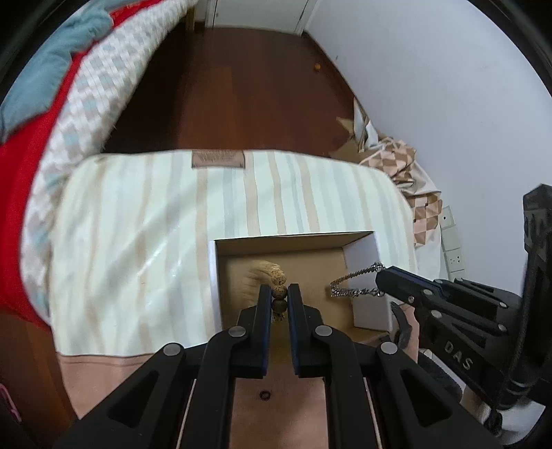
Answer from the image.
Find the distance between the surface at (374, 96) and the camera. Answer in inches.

Somewhere near 36.7 inches.

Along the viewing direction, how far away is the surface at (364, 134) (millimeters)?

Roughly 743 millimeters.

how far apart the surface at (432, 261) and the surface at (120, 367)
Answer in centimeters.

I'd say 95.5 centimeters.

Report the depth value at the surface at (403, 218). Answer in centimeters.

33.6 centimeters from the camera.

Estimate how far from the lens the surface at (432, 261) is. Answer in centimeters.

About 67.9 centimeters.

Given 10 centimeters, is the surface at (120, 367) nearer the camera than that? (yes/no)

No.

